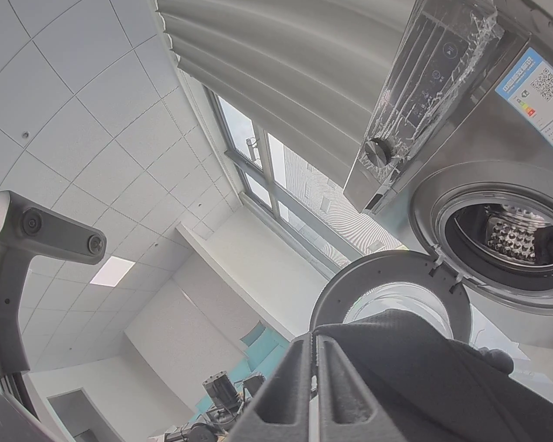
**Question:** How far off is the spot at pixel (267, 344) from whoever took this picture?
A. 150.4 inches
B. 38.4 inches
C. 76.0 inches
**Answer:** A

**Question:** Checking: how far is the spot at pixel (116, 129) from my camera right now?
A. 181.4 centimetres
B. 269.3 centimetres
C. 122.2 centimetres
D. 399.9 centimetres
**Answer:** A

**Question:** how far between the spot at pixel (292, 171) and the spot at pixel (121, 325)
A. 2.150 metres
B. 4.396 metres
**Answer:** B

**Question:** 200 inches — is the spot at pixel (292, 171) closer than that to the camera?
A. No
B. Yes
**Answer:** B

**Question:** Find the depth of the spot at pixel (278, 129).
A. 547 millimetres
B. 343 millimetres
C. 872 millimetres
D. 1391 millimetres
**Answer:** D

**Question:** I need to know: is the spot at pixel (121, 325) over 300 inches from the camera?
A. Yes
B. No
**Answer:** B

